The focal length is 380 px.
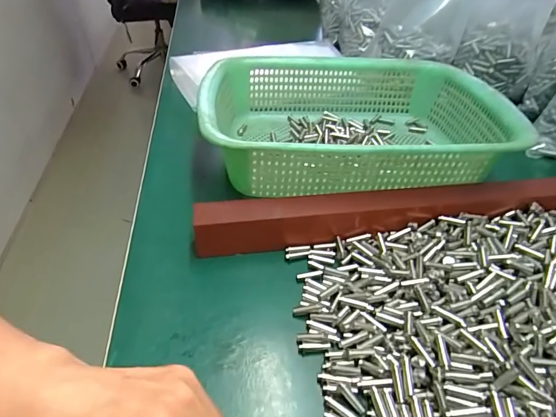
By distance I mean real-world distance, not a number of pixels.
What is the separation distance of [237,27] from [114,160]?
47.90 inches

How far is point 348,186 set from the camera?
34.0 centimetres

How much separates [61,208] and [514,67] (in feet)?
6.890

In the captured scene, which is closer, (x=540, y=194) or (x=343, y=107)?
(x=540, y=194)

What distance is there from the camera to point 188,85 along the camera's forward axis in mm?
592

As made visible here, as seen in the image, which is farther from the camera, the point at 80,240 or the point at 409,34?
the point at 80,240

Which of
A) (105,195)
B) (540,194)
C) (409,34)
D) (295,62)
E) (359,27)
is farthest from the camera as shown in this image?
(105,195)

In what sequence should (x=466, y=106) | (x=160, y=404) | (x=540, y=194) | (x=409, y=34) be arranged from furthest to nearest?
1. (x=409, y=34)
2. (x=466, y=106)
3. (x=540, y=194)
4. (x=160, y=404)

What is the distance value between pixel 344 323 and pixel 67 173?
6.873ft

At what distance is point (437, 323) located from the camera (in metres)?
0.261

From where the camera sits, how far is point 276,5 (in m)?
1.059

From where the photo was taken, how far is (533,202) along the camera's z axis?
334 mm

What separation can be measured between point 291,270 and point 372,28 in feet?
1.610

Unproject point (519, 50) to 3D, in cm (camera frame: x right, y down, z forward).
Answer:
(31.8, -20.8, 49.6)

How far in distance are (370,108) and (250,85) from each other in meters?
0.160

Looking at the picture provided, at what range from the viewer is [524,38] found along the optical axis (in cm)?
49.6

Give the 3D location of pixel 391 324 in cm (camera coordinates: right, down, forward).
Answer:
(7.9, 8.1, 26.2)

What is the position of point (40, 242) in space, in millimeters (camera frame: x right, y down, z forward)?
(-1238, 178, 1962)

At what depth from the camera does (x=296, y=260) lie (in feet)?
1.024

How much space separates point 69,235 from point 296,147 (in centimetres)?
207.0

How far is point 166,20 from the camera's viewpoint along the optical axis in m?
2.313

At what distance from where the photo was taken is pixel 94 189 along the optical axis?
200.3cm

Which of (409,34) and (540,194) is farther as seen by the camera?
(409,34)
